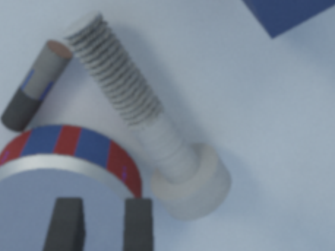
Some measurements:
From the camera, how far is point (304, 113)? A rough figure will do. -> 208 mm
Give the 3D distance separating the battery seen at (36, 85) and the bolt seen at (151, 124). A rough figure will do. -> 57 mm
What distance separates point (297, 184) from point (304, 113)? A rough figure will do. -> 47 mm
